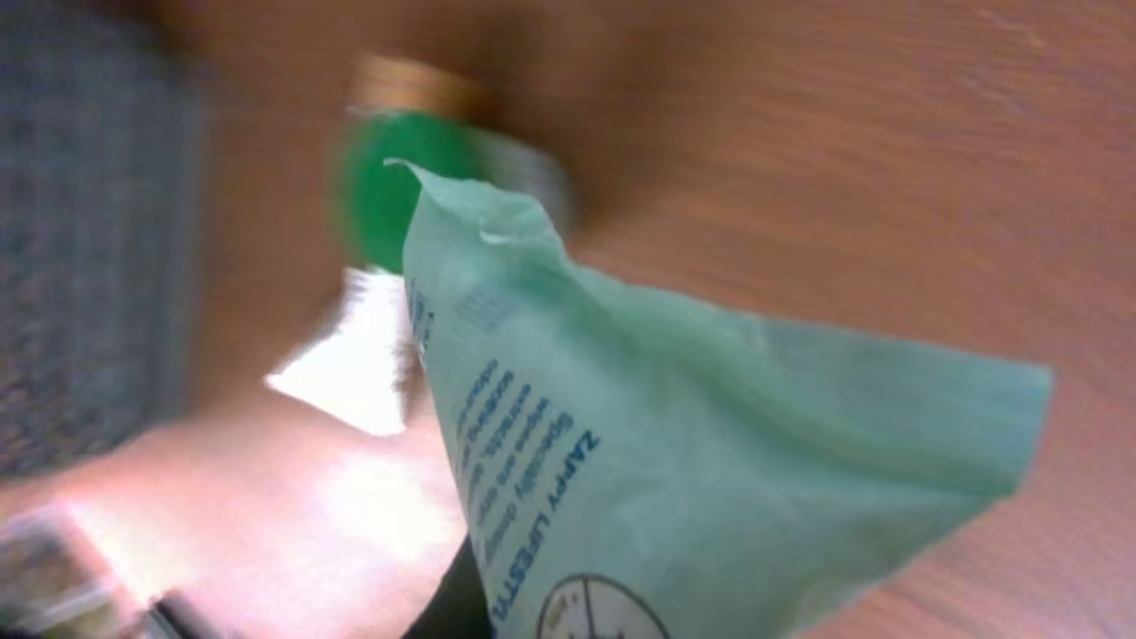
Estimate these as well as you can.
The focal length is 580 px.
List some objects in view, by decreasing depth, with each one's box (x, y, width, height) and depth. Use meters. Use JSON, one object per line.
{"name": "gray woven mat", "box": [0, 0, 201, 479], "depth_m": 0.397}
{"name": "green bottle", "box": [344, 57, 141, 218], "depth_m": 0.220}

